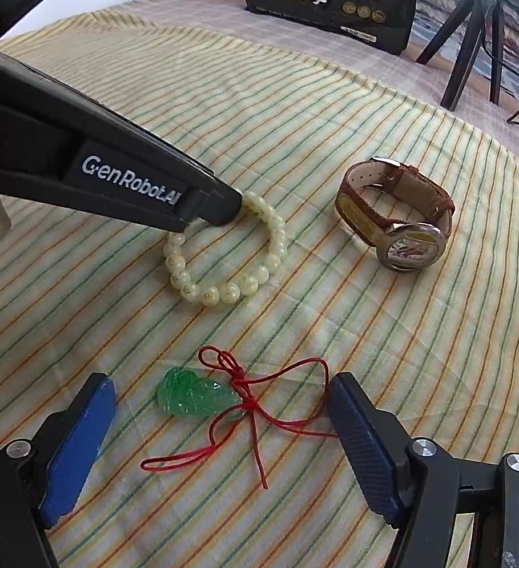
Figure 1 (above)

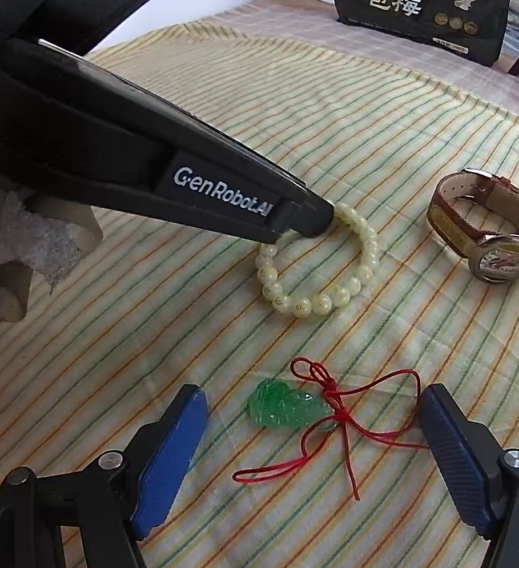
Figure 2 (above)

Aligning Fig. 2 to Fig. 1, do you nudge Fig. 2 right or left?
left
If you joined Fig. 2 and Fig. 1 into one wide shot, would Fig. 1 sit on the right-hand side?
yes
